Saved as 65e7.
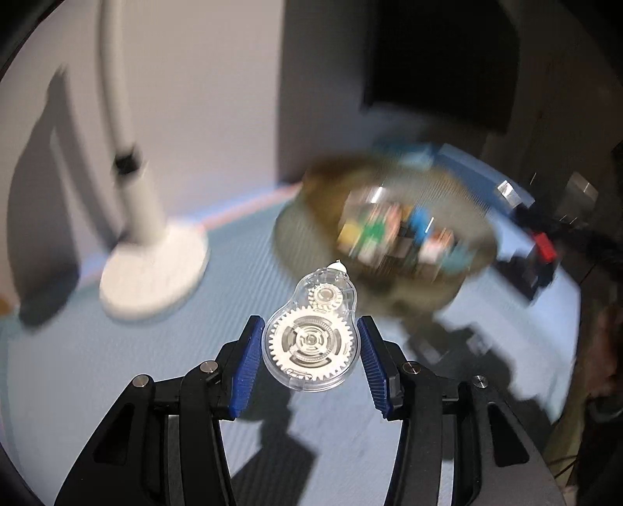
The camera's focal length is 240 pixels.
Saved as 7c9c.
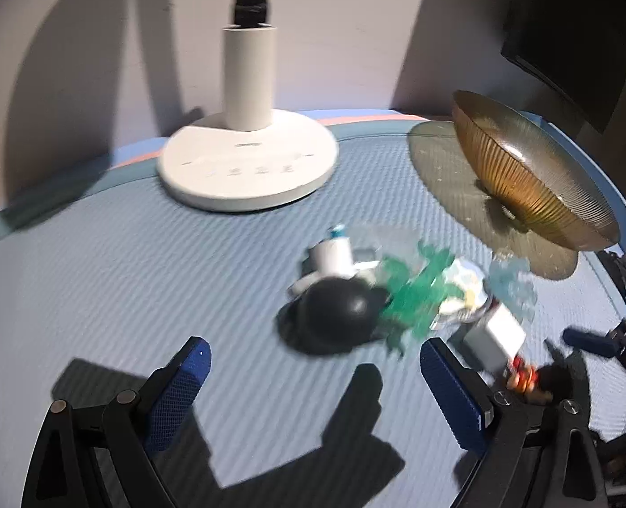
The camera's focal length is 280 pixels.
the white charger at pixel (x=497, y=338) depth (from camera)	12.2 cm.
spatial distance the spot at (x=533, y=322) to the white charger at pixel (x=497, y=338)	8.0 cm.
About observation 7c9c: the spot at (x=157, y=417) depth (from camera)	6.0 cm.
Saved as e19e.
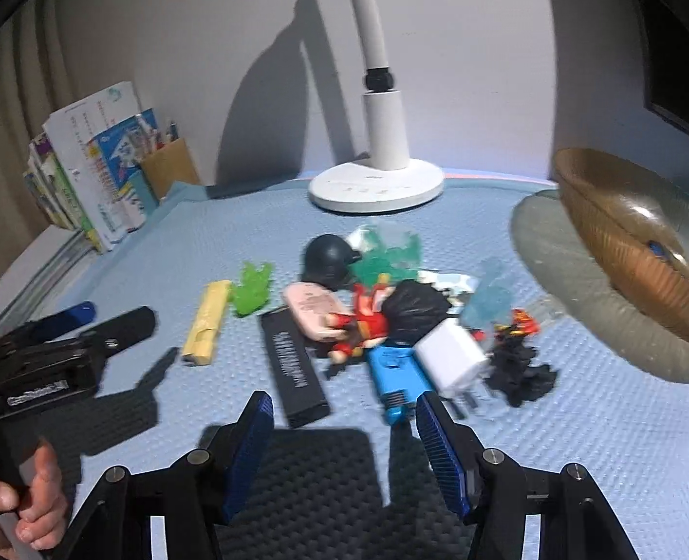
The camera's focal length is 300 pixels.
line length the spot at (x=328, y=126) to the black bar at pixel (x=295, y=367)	37.8 cm.
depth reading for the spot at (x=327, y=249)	20.1 cm.
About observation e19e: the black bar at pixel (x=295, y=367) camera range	15.4 cm.
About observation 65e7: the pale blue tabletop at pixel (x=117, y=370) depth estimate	15.5 cm.
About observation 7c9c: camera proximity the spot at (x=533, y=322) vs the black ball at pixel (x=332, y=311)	The black ball at pixel (x=332, y=311).
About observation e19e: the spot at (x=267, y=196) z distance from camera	38.4 cm.
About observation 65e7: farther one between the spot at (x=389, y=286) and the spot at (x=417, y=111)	The spot at (x=417, y=111).
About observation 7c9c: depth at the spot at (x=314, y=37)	24.0 cm.
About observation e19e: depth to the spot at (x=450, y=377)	12.3 cm.
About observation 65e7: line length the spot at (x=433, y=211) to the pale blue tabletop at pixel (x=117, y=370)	47.4 cm.
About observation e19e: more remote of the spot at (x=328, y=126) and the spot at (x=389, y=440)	The spot at (x=328, y=126).
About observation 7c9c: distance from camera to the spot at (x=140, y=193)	18.7 cm.
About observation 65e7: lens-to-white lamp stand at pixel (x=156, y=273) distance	22.5 cm.
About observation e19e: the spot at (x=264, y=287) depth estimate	21.3 cm.
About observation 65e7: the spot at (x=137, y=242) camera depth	26.0 cm.
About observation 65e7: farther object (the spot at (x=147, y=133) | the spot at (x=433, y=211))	The spot at (x=433, y=211).
